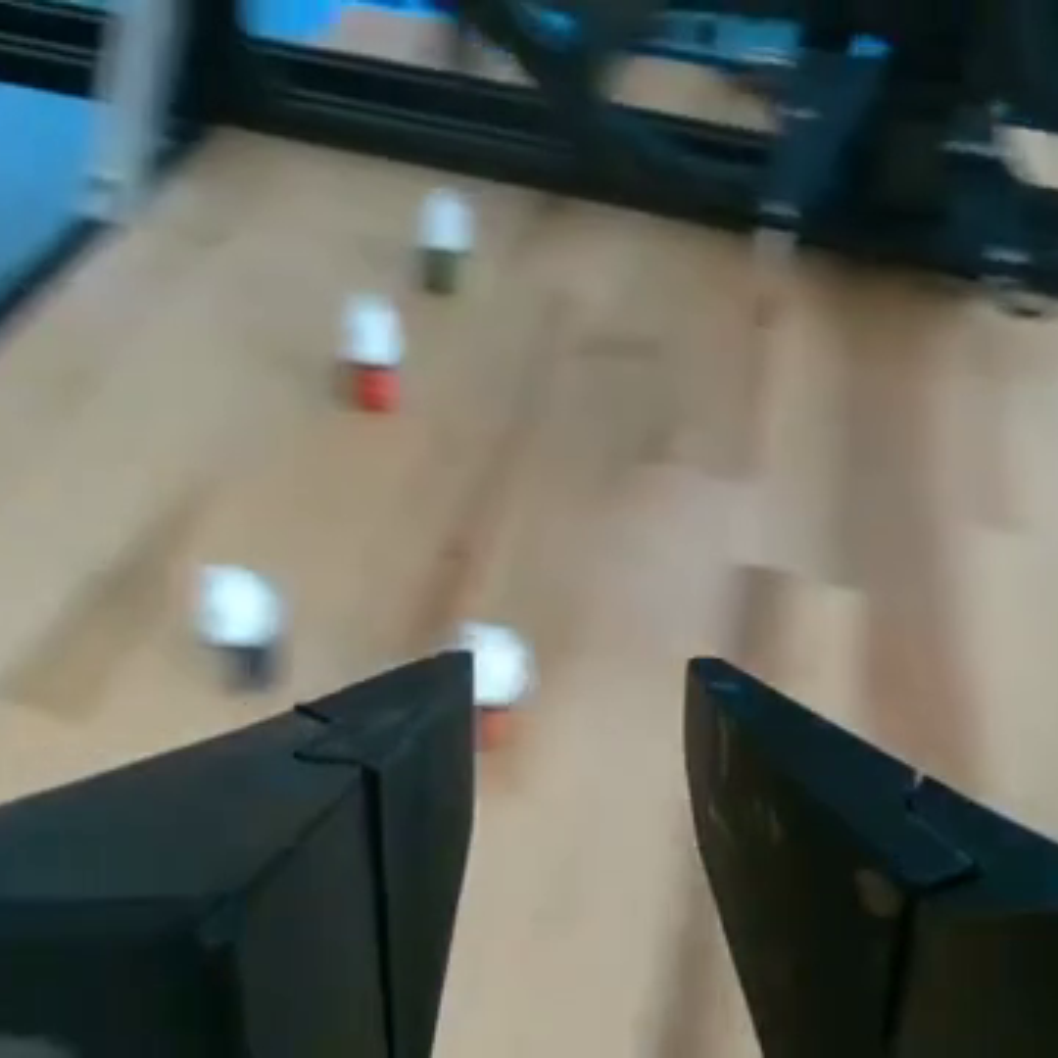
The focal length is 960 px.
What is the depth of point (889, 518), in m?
0.360
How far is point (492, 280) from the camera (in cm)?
44.6
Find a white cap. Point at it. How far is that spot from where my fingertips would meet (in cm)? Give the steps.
Where the fingertips would meet: at (594, 697), depth ≈ 10.9 cm
White cap: at (236, 601), depth ≈ 27.2 cm
Ahead = object depth − fingertip depth = 27.2 − 10.9 = 16.3 cm
Right of the fingertips ≈ -8.6 cm
Down from the fingertips ≈ 0.1 cm
Total distance = √(ahead² + right² + down²) = √(16.3² + (-8.6)² + 0.1²) = 18.4 cm
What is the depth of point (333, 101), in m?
0.519
